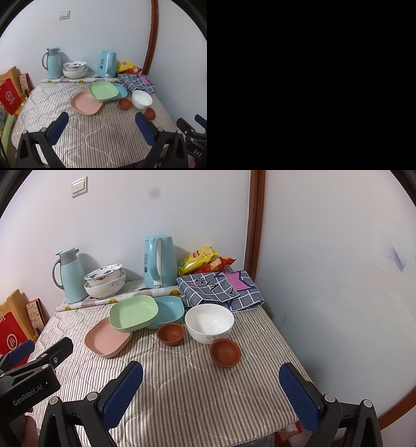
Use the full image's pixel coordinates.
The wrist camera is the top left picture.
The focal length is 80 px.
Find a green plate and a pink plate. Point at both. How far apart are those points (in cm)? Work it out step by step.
Green plate: at (102, 91), depth: about 42.6 cm
Pink plate: at (86, 102), depth: about 38.8 cm
Gap across the image: about 10.2 cm
Depth gap = 42.6 - 38.8 = 3.8 cm
Straight-line distance = sqrt(gap across the image^2 + depth gap^2) = sqrt(10.2^2 + 3.8^2) = 10.9 cm
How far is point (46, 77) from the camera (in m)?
0.553
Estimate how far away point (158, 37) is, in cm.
48.0
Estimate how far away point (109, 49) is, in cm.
61.6
